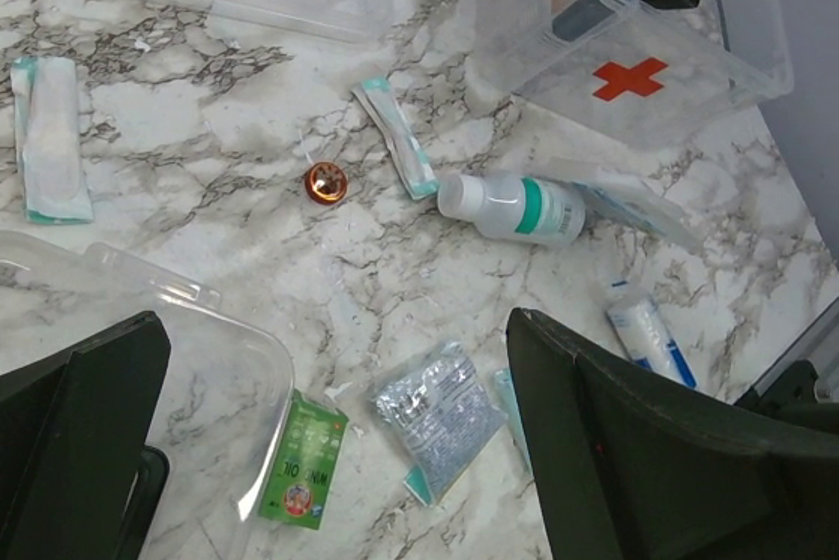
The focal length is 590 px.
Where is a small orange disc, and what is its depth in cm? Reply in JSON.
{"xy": [326, 182], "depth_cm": 35.7}
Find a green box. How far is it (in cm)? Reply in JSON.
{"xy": [300, 478], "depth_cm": 28.8}
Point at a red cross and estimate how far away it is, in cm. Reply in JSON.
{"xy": [620, 80], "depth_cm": 42.9}
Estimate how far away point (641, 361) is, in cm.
43.5
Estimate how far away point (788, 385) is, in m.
0.536
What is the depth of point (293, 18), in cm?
37.1
